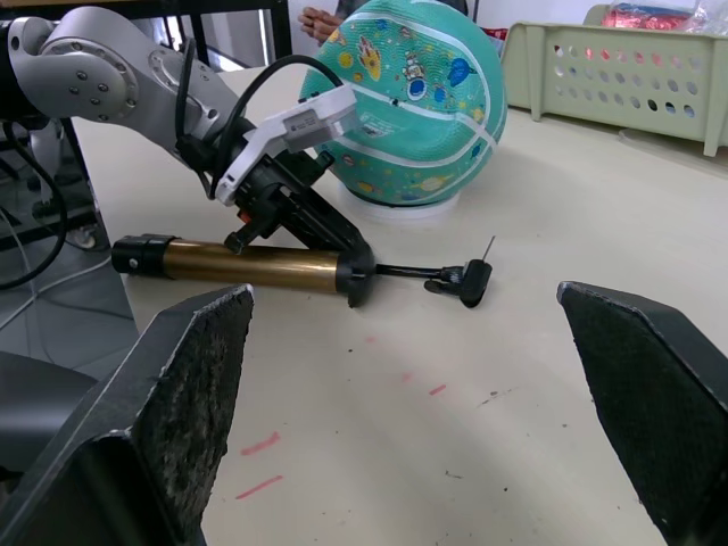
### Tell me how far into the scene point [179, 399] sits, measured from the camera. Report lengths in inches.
The depth is 2.6 in.

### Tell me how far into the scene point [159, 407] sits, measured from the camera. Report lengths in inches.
The depth is 2.4 in.

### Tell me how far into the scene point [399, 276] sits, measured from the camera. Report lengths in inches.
The depth is 12.4 in.

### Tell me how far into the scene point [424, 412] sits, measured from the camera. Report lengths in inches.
The depth is 9.0 in.

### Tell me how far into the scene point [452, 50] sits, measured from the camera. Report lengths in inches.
The depth is 12.6 in.

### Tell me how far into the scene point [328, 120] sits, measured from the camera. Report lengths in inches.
The depth is 10.7 in.

